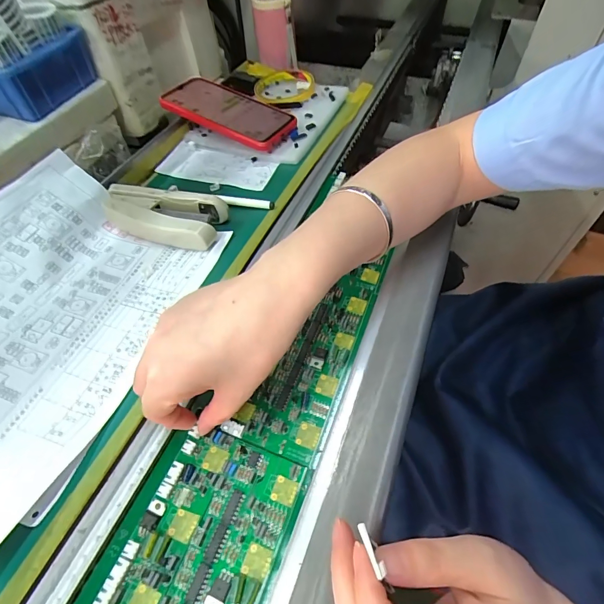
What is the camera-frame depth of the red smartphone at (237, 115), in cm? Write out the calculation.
Opposite edges: (170, 89), (285, 137)
Physical size parallel to the image plane ≈ 15.6 cm
Size in pixels = sqrt((285 - 170)^2 + (137 - 89)^2) = 125 px
Focal length ≈ 360 px
Depth = focal length * physical size / size in pixels = 360 * 15.6 / 125 = 44.9 cm
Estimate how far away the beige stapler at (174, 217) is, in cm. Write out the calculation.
Opposite edges: (107, 203), (227, 220)
Physical size parallel to the image plane ≈ 11.7 cm
Size in pixels = sqrt((227 - 107)^2 + (220 - 203)^2) = 121 px
Depth = focal length * physical size / size in pixels = 360 * 11.7 / 121 = 34.8 cm
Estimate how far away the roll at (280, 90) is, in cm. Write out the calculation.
Opposite edges: (254, 89), (315, 86)
Physical size parallel to the image plane ≈ 8.5 cm
Size in pixels = sqrt((315 - 254)^2 + (89 - 86)^2) = 61 px
Depth = focal length * physical size / size in pixels = 360 * 8.5 / 61 = 50.2 cm
